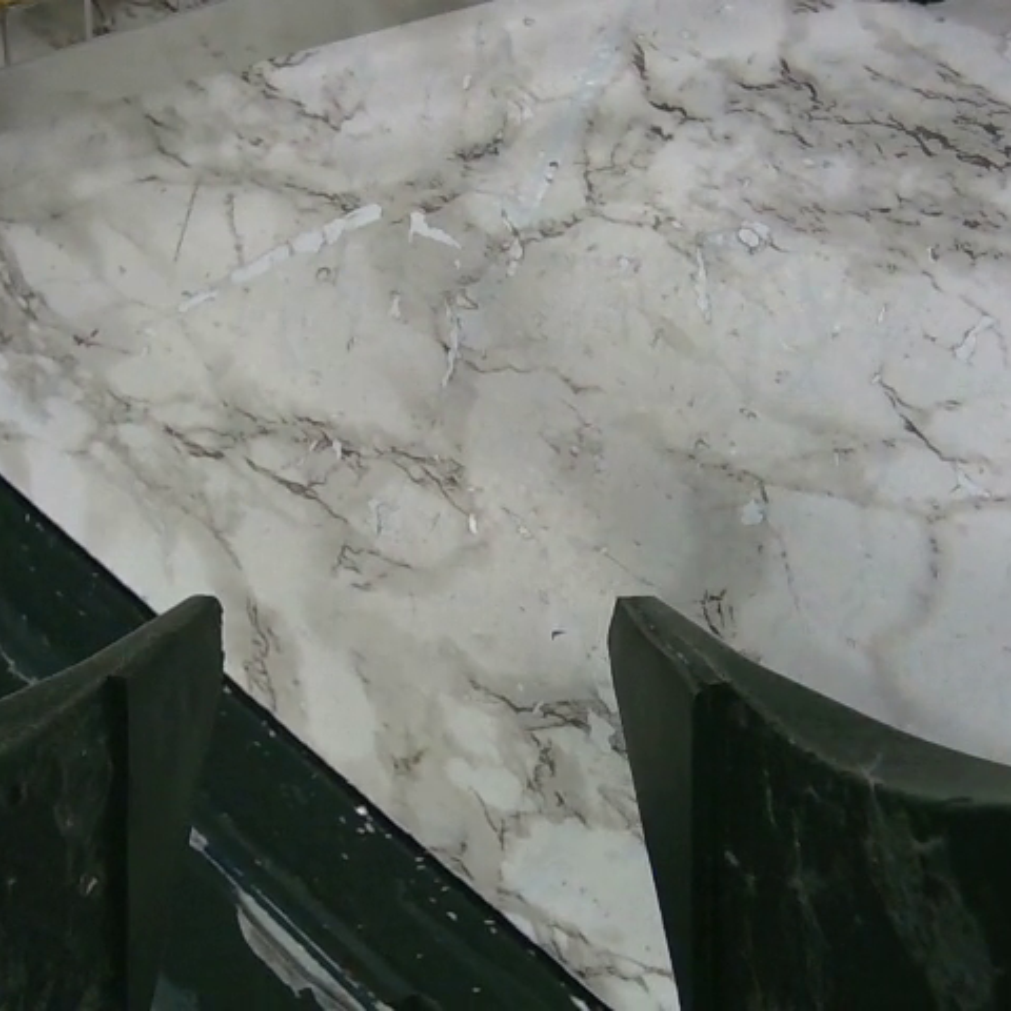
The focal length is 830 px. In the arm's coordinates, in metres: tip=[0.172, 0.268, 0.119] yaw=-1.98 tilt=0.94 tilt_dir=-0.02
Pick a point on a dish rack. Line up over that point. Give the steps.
Dish rack: pixel (97, 53)
Spot straight below the gripper: (591, 560)
Offset right in the image ~ -0.111 m
Offset up in the image ~ 0.137 m
Image right, in the arm's axes = (cos(yaw), sin(yaw)) = (cos(-1.98), sin(-1.98)) = (-0.398, -0.917)
Image up, in the arm's axes = (-sin(yaw), cos(yaw)) = (0.917, -0.398)
Move = offset right * image right + offset up * image up = -0.111 * (-0.398, -0.917) + 0.137 * (0.917, -0.398) = (0.170, 0.047) m
New position = tip + move = (0.172, 0.268) + (0.170, 0.047) = (0.342, 0.315) m
Length of the move = sqrt(0.170**2 + 0.047**2) = 0.176 m
Lined up already (within 0.02 m)? 0.176 >= 0.02, so no
